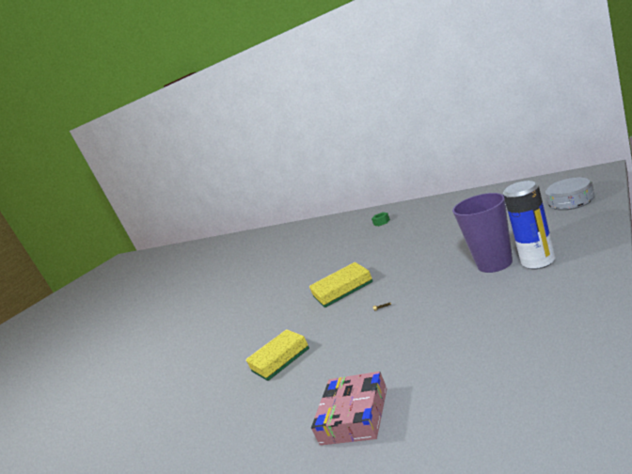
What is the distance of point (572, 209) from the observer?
86.6 cm

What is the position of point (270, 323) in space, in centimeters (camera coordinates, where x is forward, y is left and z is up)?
(92.2, 8.6, -16.6)

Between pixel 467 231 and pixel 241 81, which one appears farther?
pixel 241 81

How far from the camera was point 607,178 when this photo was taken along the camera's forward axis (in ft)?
3.058

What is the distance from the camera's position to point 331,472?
525mm

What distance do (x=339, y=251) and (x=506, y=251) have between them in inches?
17.96

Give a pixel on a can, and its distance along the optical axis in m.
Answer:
[529,224], 0.698 m

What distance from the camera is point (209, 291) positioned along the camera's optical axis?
123.0cm

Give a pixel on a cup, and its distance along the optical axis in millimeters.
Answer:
[485,230], 737 millimeters

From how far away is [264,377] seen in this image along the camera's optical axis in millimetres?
746

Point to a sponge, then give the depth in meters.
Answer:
(277, 355), 0.751 meters

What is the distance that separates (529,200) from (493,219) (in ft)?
0.212

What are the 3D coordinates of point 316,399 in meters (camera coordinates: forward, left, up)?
(0.654, -0.001, -0.222)

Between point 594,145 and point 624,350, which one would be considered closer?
point 624,350

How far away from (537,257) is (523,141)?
547 millimetres

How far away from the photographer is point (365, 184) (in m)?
1.445

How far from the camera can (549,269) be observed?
714mm

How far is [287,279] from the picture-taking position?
1097mm

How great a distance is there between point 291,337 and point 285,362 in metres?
0.045

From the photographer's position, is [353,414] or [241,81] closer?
[353,414]
